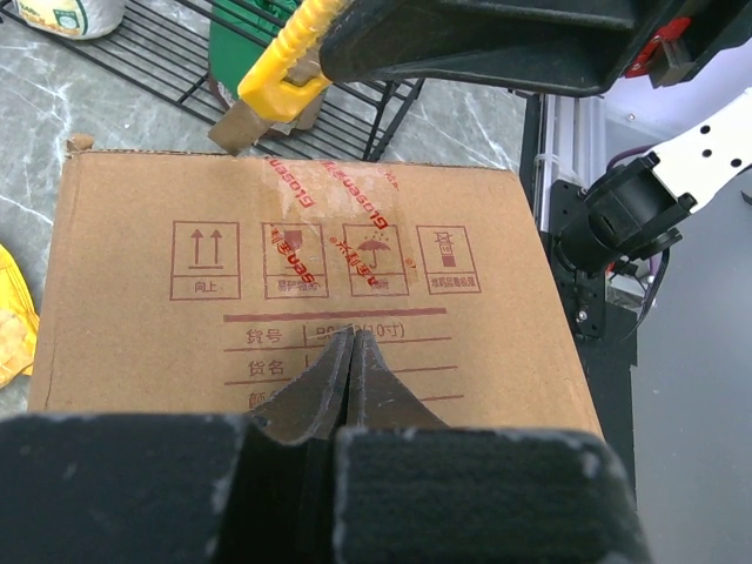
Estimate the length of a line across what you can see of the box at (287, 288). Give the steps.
Actual span ~ 17.5 cm
Endpoints: (48, 279), (557, 299)
Span in pixels = sqrt((557 - 48)**2 + (299 - 279)**2) = 509 px
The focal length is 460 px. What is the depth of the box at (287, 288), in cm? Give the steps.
Distance from the camera = focal length * actual span / span in pixels = 460 * 17.5 / 509 = 15.8 cm
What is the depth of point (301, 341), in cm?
14.9
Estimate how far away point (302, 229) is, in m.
0.166
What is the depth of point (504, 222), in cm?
18.8
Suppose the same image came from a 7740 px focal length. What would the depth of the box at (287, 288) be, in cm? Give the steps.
Distance from the camera = focal length * actual span / span in pixels = 7740 * 17.5 / 509 = 266.1 cm
